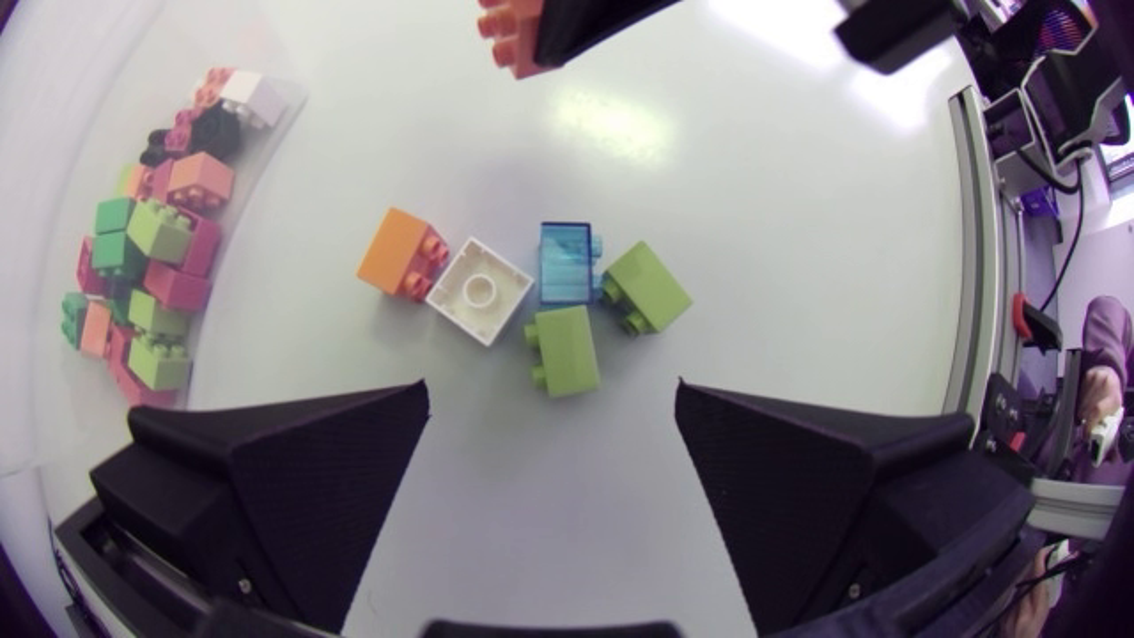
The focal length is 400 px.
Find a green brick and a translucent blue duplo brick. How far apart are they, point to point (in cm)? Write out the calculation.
Green brick: pixel (644, 291), depth ≈ 14.8 cm
Translucent blue duplo brick: pixel (569, 245), depth ≈ 15.0 cm
Difference across the image ≈ 3.3 cm
Depth difference = 15.0 - 14.8 = 0.2 cm
Straight-line distance = √(difference across the image² + depth difference²) = √(3.3² + 0.2²) = 3.3 cm
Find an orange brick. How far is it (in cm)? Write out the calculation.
Pixel: (408, 254)
Opposite edges: (387, 293), (423, 222)
Apparent span = √((423 - 387)² + (293 - 222)²) = 80 px
Real span ≈ 3.1 cm
Depth = focal length × real span / apparent span = 400 × 3.1 / 80 = 15.5 cm
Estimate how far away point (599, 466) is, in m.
0.168
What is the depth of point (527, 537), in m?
0.162
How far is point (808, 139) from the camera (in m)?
0.194
